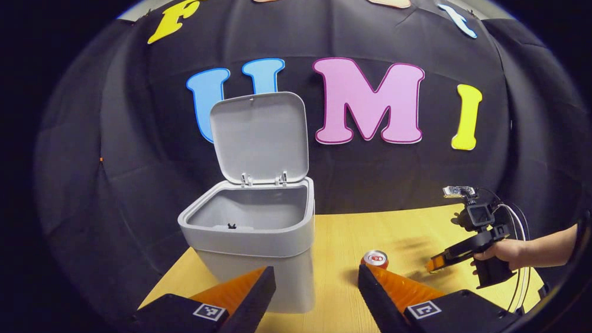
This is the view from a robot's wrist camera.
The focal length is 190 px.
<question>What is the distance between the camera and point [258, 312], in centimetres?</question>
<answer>8.4 centimetres.</answer>
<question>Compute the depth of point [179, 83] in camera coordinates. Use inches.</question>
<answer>20.0 inches.</answer>
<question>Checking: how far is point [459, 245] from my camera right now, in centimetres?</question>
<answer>22.9 centimetres.</answer>
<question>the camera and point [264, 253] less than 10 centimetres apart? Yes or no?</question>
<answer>No.</answer>
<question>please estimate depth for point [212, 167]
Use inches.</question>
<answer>25.5 inches.</answer>
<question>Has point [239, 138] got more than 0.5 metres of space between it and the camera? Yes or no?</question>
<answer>No.</answer>
